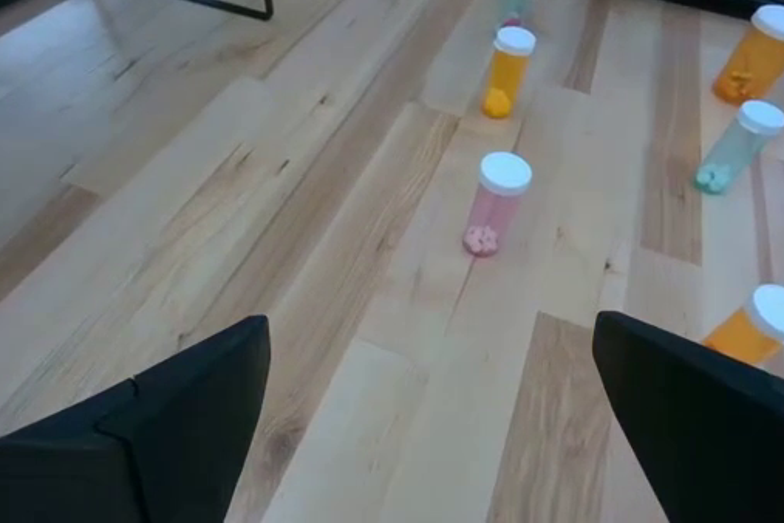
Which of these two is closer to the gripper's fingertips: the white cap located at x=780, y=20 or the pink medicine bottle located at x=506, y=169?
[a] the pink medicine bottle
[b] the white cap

[a]

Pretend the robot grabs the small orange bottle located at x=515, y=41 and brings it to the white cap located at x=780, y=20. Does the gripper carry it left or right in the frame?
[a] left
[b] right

[b]

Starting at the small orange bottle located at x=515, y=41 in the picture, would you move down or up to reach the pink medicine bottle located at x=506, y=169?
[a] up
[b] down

[b]

